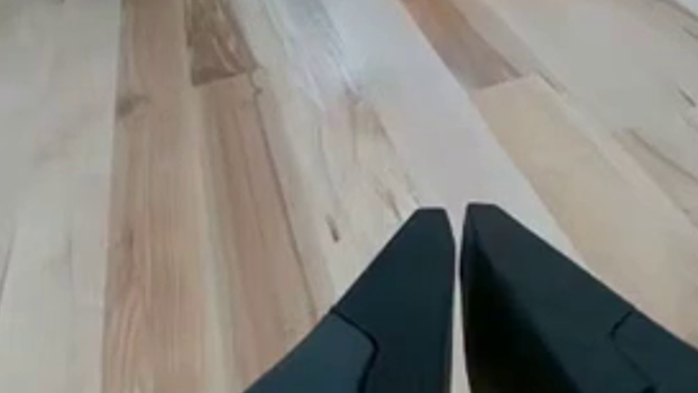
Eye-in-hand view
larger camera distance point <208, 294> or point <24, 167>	point <24, 167>
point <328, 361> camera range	7 centimetres
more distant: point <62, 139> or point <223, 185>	point <62, 139>
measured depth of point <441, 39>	45 centimetres
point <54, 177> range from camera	41 centimetres
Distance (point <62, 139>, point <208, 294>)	17 centimetres
